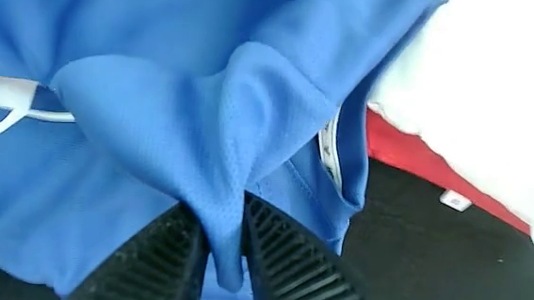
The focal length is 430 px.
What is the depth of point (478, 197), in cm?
21.2
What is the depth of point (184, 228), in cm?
11.0
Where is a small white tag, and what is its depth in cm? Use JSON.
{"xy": [449, 201], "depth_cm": 24.1}
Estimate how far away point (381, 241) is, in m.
0.25
